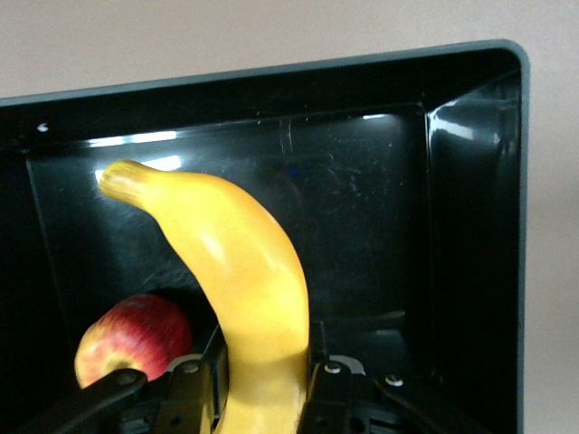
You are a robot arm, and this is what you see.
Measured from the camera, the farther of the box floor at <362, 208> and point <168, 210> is the box floor at <362, 208>.
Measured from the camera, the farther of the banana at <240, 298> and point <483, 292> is point <483, 292>.
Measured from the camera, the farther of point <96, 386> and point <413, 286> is point <413, 286>.
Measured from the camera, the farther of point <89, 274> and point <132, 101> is point <89, 274>.
